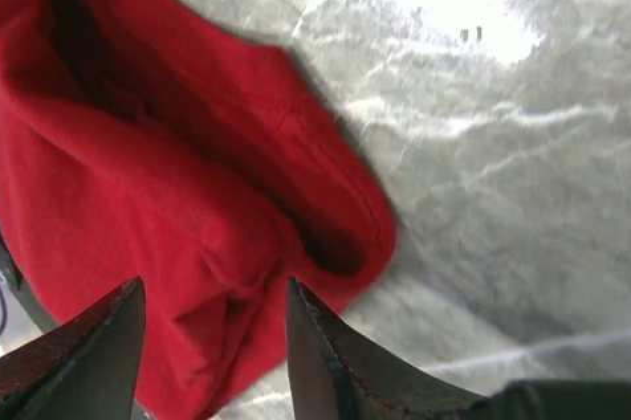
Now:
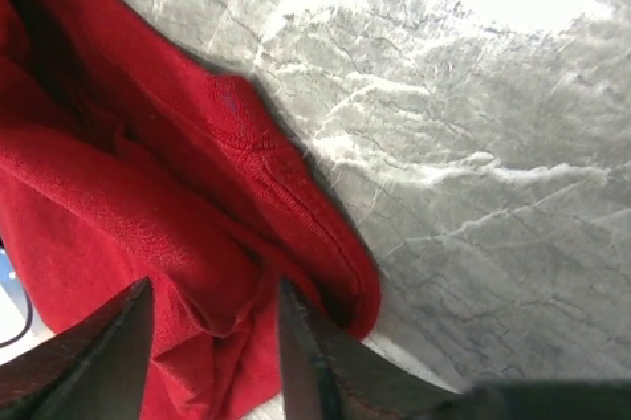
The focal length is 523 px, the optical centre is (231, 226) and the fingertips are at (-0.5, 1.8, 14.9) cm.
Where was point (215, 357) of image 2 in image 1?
[225, 326]
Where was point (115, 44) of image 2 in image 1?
[148, 22]
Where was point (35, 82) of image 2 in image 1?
[62, 58]
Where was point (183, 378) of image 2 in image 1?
[197, 343]
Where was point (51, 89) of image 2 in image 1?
[73, 67]
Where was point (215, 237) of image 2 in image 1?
[247, 196]
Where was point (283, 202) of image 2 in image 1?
[315, 159]
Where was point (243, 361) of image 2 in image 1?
[252, 328]
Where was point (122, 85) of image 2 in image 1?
[151, 62]
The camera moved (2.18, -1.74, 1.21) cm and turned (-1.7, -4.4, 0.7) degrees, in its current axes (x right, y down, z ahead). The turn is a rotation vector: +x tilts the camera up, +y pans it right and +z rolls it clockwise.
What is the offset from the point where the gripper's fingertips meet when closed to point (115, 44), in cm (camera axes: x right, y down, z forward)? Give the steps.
In image 1: (148, 22)
Lens distortion: small
Corrected for the turn = (148, 22) rotated by (1.7, 4.4, -0.7) degrees = (185, 7)
Shift in x = 185 − 115 = 70 px
Pixels from centre = 185 − 231 = -46 px
Depth = (focal length × move right − pixels from centre × move ahead) ÷ shift = (523 × 2.18 − (-46) × 1.21) ÷ 70 = (1140.14 − (-55.66)) ÷ 70 = 1195.8 ÷ 70 = 17.1 cm
Right of the camera = (x − centre x) × depth ÷ focal length = (115 − 231) × 17.1 ÷ 523 = -3.8 cm
Down from the camera = (y − centre y) × depth ÷ focal length = (44 − 226) × 17.1 ÷ 523 = -6.0 cm
Offset = (right, down, depth) − fingertips = (-3.8, -6.0, 17.1) − (-0.5, 1.8, 14.9) = (-3.3, -7.8, 2.2) cm
Would closing now pinch that exact spot? no
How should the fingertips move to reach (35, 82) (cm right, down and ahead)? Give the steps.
In image 1: (62, 58)
Lens distortion: small
Corrected for the turn = (62, 58) rotated by (1.7, 4.4, -0.7) degrees = (102, 46)
Shift in x = 102 − 35 = 67 px
Pixels from centre = 102 − 231 = -129 px
Depth = (focal length × move right − pixels from centre × move ahead) ÷ shift = (523 × 2.18 − (-129) × 1.21) ÷ 67 = (1140.14 − (-156.09)) ÷ 67 = 1296.23 ÷ 67 = 19.3 cm
Right of the camera = (x − centre x) × depth ÷ focal length = (35 − 231) × 19.3 ÷ 523 = -7.2 cm
Down from the camera = (y − centre y) × depth ÷ focal length = (82 − 226) × 19.3 ÷ 523 = -5.3 cm
Offset = (right, down, depth) − fingertips = (-7.2, -5.3, 19.3) − (-0.5, 1.8, 14.9) = (-6.7, -7.1, 4.4) cm
Would closing now pinch that exact spot? no
